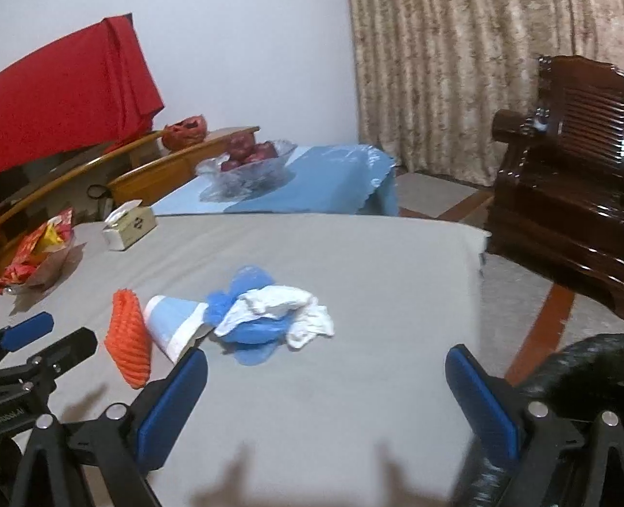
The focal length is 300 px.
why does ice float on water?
ice is less dense than liquid water because water expands as it freezes.
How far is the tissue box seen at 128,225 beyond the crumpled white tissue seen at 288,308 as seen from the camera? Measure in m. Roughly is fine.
0.29
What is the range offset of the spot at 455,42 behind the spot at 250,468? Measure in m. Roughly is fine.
1.29
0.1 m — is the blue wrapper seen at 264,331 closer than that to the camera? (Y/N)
N
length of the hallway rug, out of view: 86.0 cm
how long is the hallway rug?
the hallway rug is 86.0 cm long.
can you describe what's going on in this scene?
a robot with black and blue grippers is at a table with a pale cover, where a paper cup, an orange bumpy object and some crumpled blue and white stuff are lying. behind it there's a red cloth, a blue-covered surface and a patterned curtain. a dark wooden chair sits off to the right.
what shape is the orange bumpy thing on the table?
long and tapered
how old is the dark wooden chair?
can't tell from the photo
